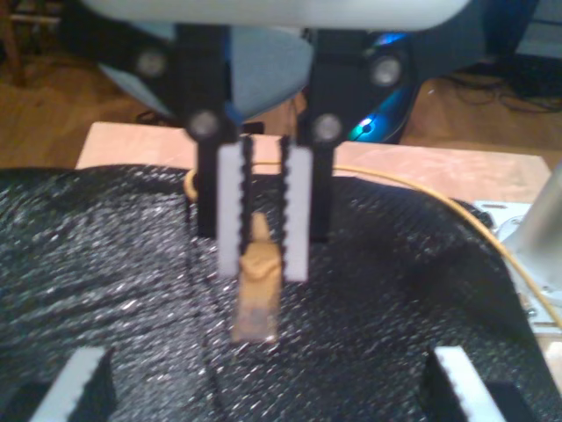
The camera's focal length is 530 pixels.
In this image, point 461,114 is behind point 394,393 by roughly 208.8 centimeters.
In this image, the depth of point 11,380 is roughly 34.9 centimeters.
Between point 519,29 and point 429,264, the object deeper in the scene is point 519,29.
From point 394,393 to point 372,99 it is 27.8 centimeters.
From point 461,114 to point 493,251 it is 212.5 centimeters.
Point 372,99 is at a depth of 14.7 centimeters.
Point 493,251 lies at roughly 48.9 centimeters from the camera.
